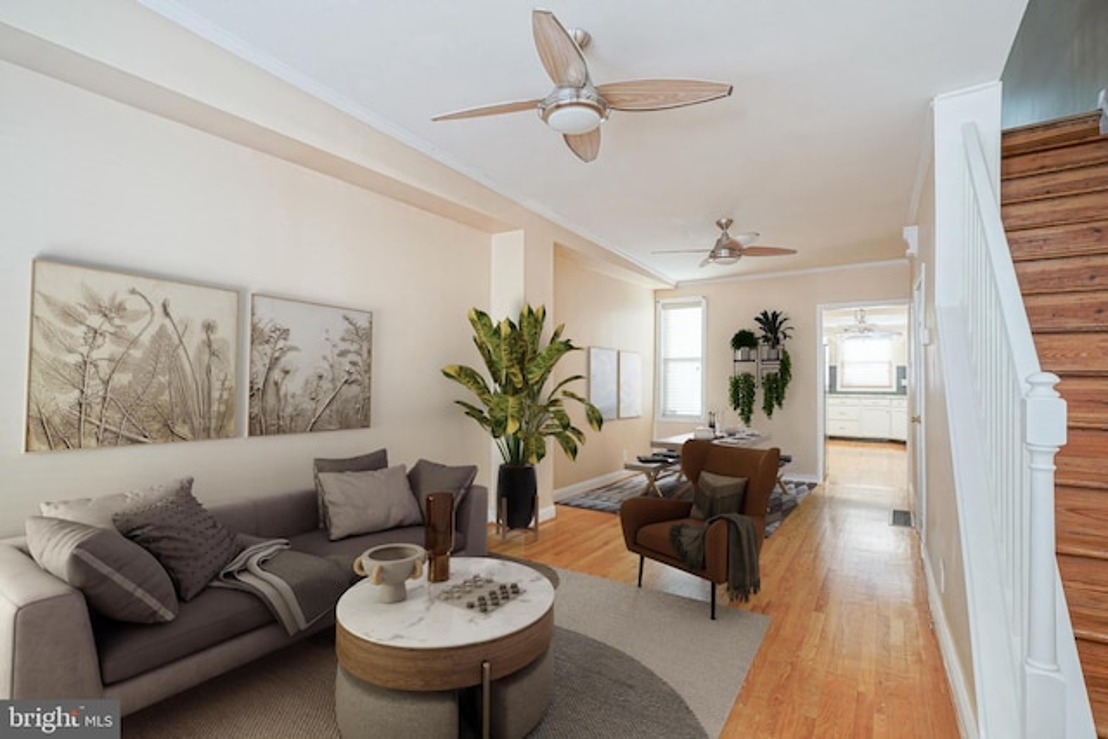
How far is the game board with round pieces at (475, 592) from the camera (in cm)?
215.8
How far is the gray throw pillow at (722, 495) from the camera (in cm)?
330.5
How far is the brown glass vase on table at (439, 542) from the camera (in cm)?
225.6
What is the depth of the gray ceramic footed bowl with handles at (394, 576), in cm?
207.2
